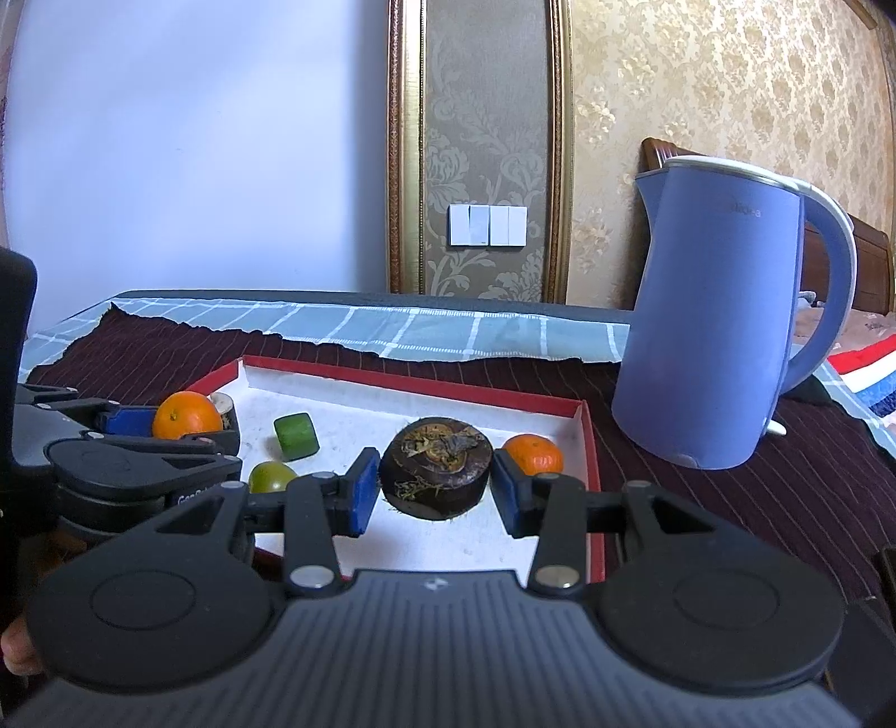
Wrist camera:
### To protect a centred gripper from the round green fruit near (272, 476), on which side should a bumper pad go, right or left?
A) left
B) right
A) left

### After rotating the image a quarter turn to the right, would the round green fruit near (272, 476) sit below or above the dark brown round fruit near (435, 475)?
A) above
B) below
A) above

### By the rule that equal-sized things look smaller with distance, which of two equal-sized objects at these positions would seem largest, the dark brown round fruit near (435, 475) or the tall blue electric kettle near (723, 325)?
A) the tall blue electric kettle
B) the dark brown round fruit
B) the dark brown round fruit

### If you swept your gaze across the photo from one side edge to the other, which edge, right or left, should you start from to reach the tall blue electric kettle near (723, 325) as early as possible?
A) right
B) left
A) right

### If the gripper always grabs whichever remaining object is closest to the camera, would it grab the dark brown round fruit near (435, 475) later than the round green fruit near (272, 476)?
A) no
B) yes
A) no

